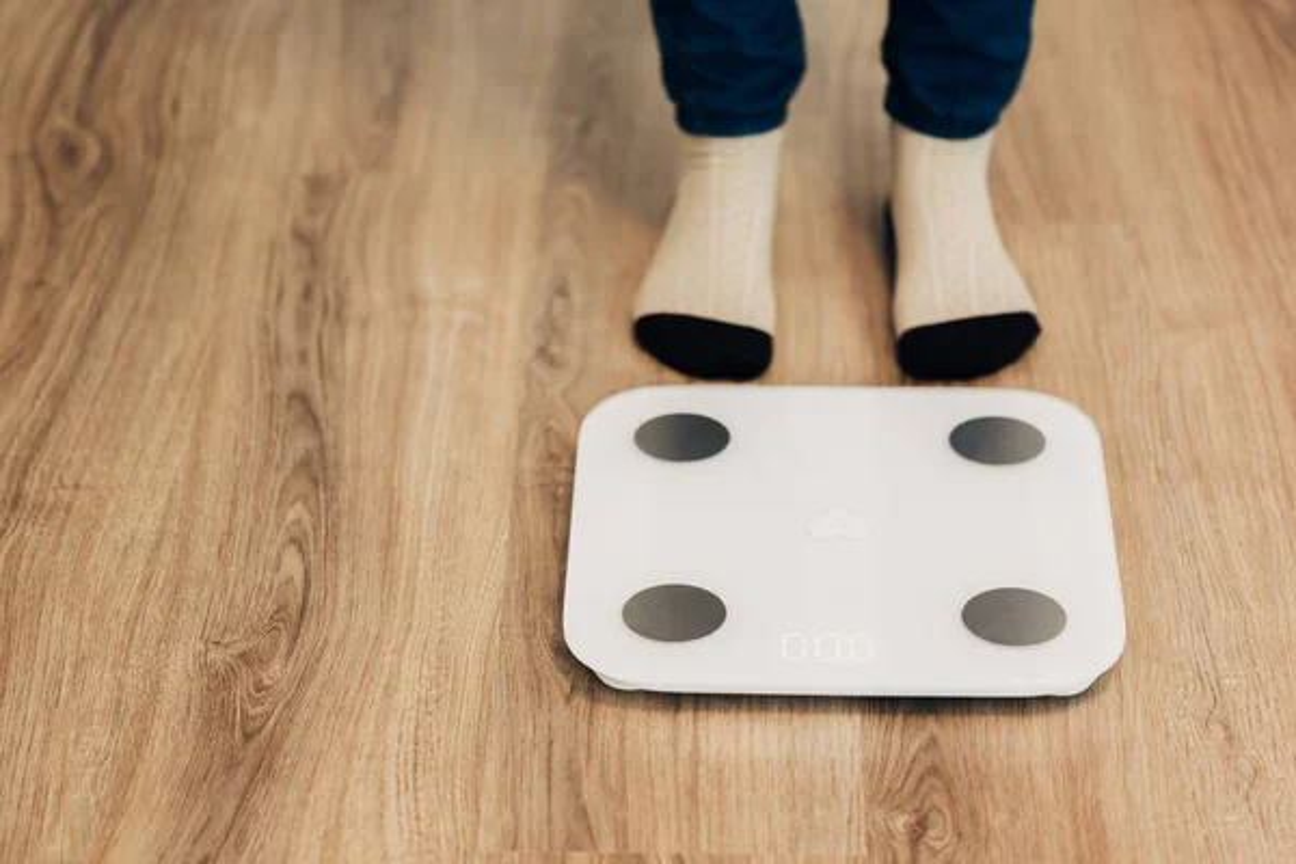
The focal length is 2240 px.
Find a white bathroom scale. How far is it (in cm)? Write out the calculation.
Location: (841, 545)
Edges: (573, 536), (1113, 549)
Apparent size = √((1113 − 573)² + (549 − 536)²) = 540 px
Actual size ≈ 30.0 cm
Depth = focal length × actual size ÷ apparent size = 2240 × 30.0 ÷ 540 = 124.4 cm
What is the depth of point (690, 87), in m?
1.336
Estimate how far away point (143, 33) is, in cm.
164.0
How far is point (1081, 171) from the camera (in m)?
1.499
